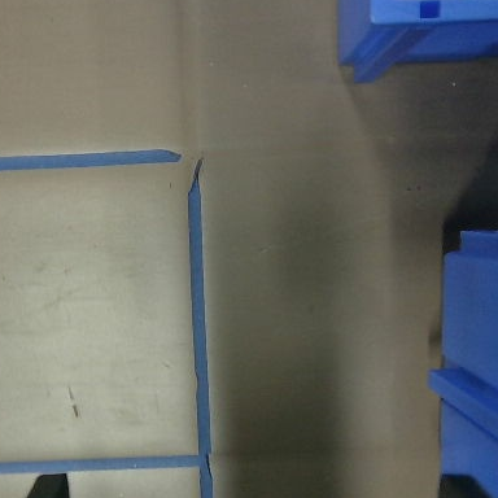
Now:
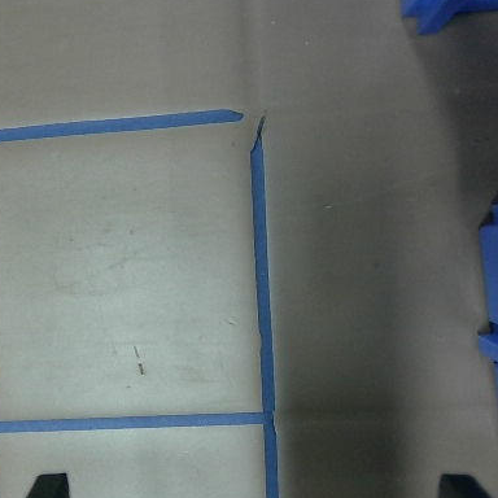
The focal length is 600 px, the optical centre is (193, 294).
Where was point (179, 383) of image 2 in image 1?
[115, 425]
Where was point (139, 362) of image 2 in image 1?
[73, 404]
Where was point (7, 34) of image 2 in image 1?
out of view
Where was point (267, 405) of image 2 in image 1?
[203, 448]
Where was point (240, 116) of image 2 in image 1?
[177, 156]
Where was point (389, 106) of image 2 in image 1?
[326, 152]
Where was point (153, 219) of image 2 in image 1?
[89, 259]
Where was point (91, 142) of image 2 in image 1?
[25, 178]
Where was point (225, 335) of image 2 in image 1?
[161, 377]
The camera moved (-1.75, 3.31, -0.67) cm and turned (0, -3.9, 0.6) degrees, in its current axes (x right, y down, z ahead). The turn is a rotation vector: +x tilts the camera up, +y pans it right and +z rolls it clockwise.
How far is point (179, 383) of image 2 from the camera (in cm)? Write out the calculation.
In image 1: (115, 425)
Lens distortion: small
Corrected for the turn = (115, 425) rotated by (0, 3.9, -0.6) degrees = (158, 425)
Parallax in y = 425 - 383 = 42 px
Pixels from centre = 425 - 294 = 131 px
Depth = (focal length * move down - pixels from centre * move ahead) / parallax = (600 * 3.31 - 131 * (-0.67)) / 42 = (1986 - (-87.77)) / 42 = 2073.77 / 42 = 49.4 cm
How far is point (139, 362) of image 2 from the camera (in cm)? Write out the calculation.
In image 1: (73, 404)
Lens distortion: small
Corrected for the turn = (73, 404) rotated by (0, 3.9, -0.6) degrees = (116, 404)
Parallax in y = 404 - 362 = 42 px
Pixels from centre = 404 - 294 = 110 px
Depth = (focal length * move down - pixels from centre * move ahead) / parallax = (600 * 3.31 - 110 * (-0.67)) / 42 = (1986 - (-73.7)) / 42 = 2059.7 / 42 = 49.0 cm
